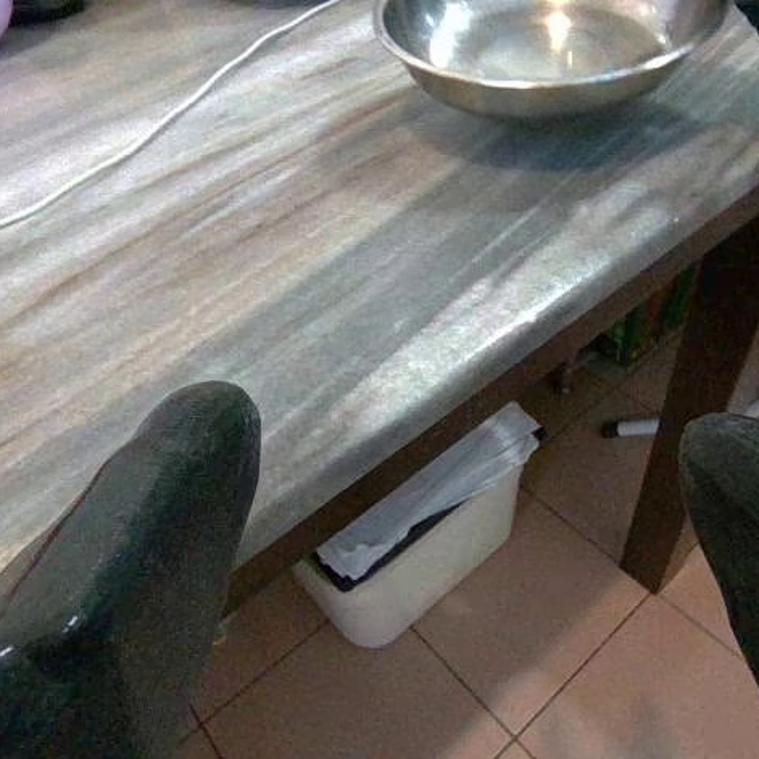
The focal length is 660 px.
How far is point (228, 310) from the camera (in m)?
0.234
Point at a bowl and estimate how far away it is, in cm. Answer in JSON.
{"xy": [548, 47], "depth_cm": 34.0}
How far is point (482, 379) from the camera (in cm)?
21.1
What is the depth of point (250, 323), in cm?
22.7
